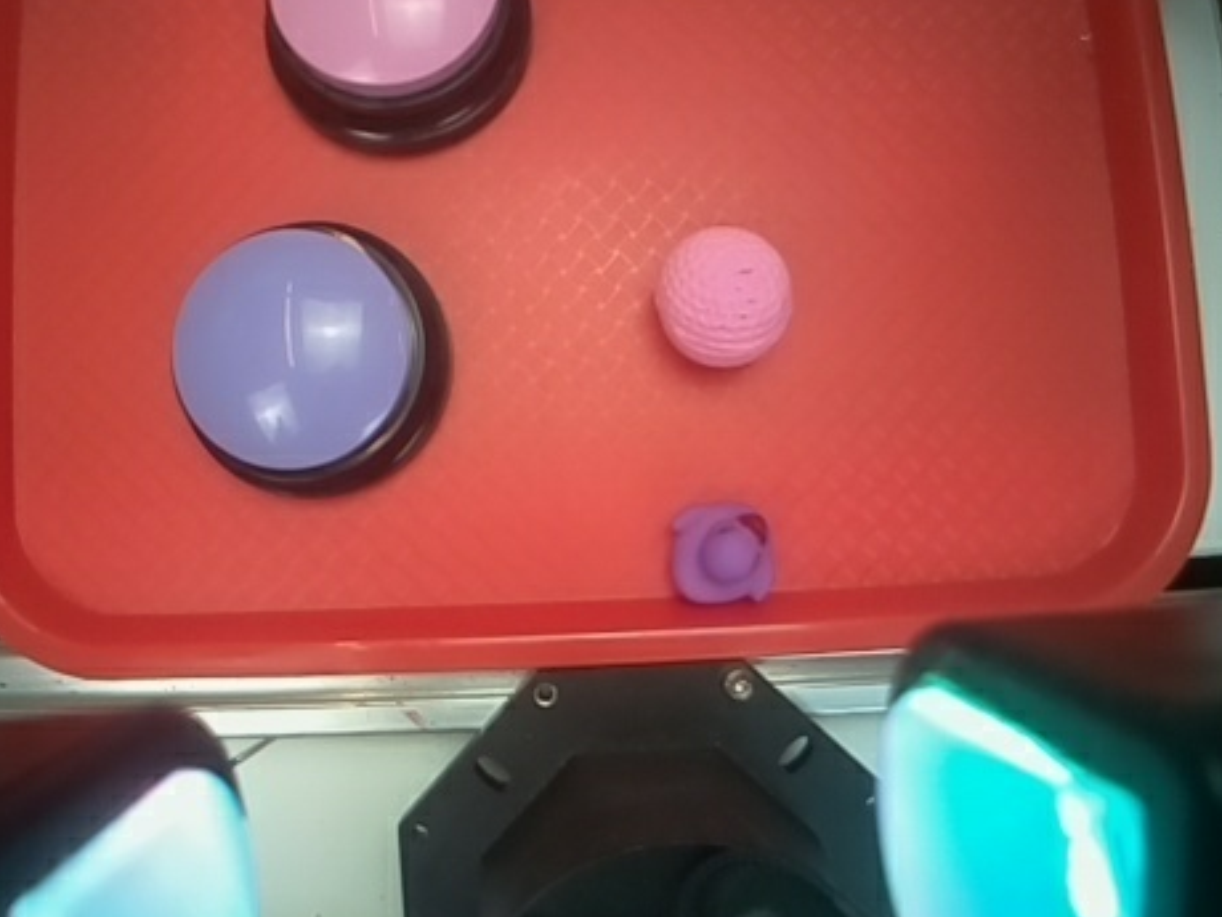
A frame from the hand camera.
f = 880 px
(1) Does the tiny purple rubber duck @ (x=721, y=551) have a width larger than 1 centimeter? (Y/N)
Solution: Y
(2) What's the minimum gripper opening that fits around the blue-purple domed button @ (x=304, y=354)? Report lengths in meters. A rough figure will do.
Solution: 0.08 meters
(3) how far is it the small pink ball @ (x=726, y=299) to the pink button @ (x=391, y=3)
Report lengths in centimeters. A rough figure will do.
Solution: 14 centimeters
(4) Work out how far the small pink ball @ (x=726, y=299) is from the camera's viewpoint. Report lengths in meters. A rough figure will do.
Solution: 0.27 meters
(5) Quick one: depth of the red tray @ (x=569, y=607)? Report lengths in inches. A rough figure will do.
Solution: 11 inches
